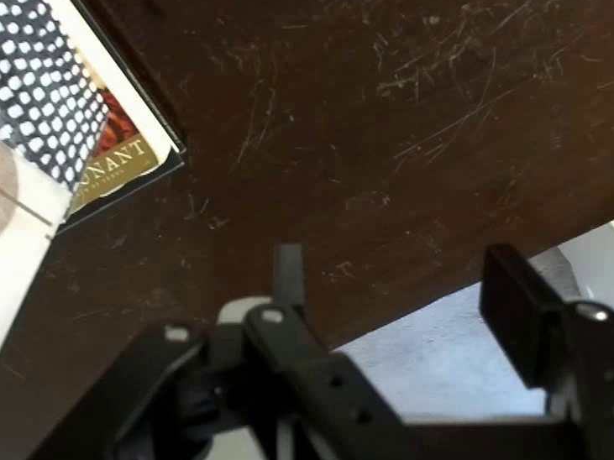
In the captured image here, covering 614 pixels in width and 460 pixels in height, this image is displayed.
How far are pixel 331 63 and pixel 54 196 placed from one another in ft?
0.79

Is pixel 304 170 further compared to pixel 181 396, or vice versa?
pixel 304 170

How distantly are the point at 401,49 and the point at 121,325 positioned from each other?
327mm

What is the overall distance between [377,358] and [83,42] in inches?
55.21

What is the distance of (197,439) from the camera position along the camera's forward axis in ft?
0.39

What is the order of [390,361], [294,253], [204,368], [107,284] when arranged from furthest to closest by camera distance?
[390,361] > [107,284] > [294,253] > [204,368]

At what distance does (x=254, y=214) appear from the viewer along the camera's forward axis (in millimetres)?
494

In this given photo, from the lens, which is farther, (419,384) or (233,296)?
(419,384)

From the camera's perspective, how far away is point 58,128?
0.998 ft

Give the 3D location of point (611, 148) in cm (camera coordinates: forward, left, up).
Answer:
(48.8, -23.8, 6.4)

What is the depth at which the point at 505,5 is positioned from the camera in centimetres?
42.0

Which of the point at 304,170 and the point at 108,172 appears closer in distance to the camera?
the point at 108,172

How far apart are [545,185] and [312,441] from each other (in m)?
0.46

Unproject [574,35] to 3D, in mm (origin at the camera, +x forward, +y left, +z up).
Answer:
(436, -188, 137)

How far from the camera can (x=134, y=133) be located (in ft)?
1.28

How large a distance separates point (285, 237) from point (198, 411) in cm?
39.4

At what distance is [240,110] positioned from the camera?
17.59 inches

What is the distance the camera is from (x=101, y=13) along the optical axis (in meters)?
0.40

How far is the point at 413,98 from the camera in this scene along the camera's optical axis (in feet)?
1.49

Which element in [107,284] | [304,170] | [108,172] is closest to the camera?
[108,172]

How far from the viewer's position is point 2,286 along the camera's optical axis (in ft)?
0.67

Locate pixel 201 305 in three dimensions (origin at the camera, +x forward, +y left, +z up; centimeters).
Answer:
(53.4, 9.2, -6.5)

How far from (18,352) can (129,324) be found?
0.338ft
